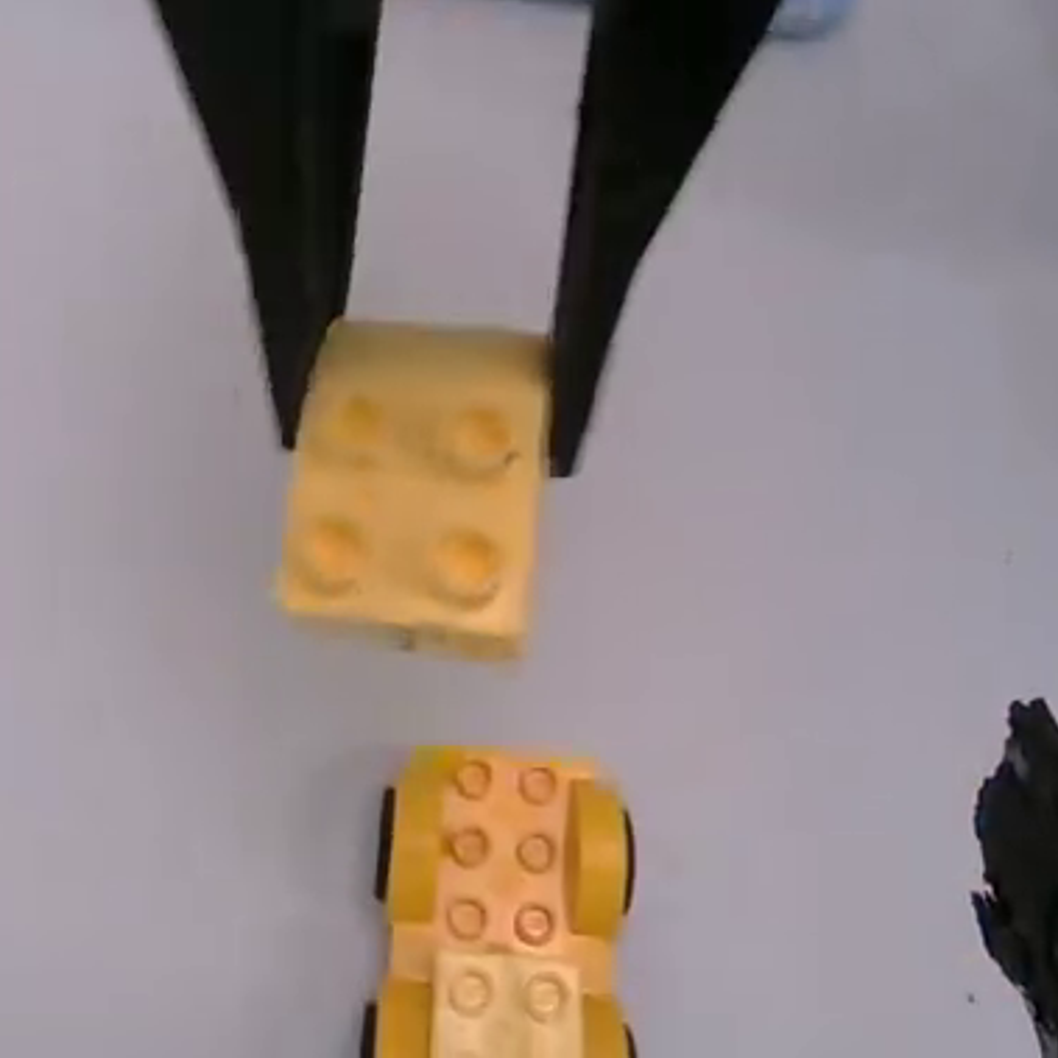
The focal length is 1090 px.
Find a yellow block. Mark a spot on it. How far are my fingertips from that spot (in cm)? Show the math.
Where the fingertips would meet: pixel (445, 794), depth ~ 9.5 cm
Yellow block: pixel (420, 459), depth ~ 14.2 cm
Ahead = object depth - fingertip depth = 14.2 - 9.5 = 4.7 cm
Right of the fingertips ~ -0.3 cm
Down from the fingertips ~ -2.7 cm
Straight-line distance = sqrt(ahead**2 + right**2 + down**2) = sqrt(4.7**2 + (-0.3)**2 + (-2.7)**2) = 5.4 cm
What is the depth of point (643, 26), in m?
0.117
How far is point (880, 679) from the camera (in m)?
0.313
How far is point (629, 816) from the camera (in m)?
0.289
